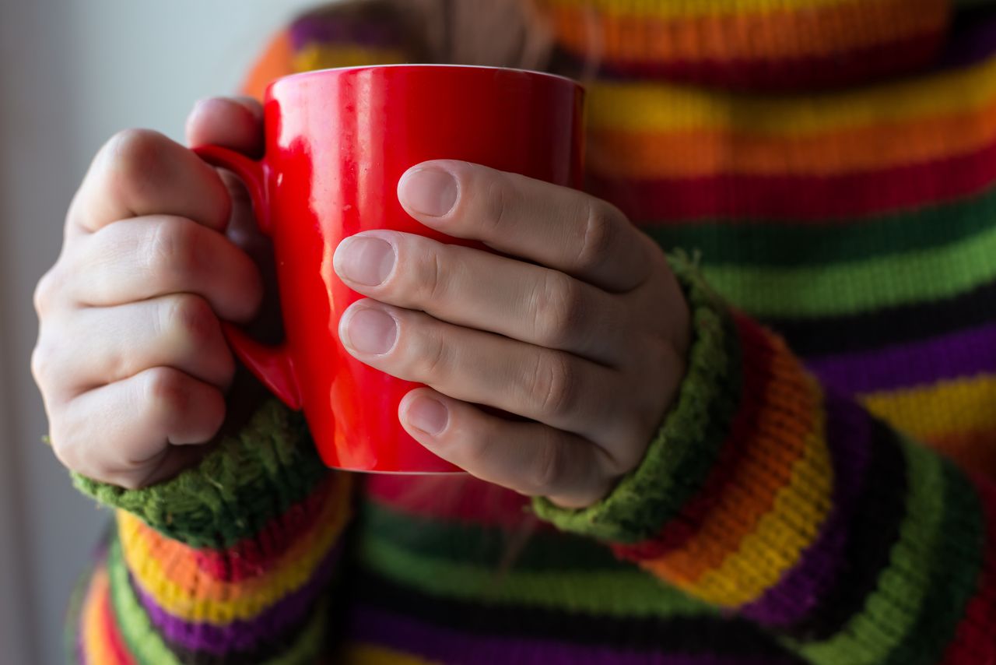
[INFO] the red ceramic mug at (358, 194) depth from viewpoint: 32 centimeters
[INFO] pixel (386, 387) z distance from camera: 33 centimeters
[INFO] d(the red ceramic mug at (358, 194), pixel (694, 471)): 13 centimeters
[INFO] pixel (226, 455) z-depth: 35 centimeters
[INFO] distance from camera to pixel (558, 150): 33 centimeters
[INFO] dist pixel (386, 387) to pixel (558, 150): 7 centimeters
